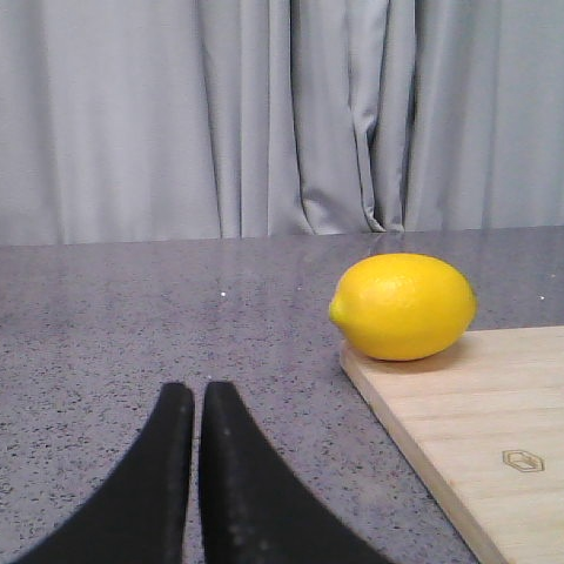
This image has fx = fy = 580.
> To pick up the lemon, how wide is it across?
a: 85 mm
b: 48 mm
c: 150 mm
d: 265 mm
a: 85 mm
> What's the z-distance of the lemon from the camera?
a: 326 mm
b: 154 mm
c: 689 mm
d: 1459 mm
a: 326 mm
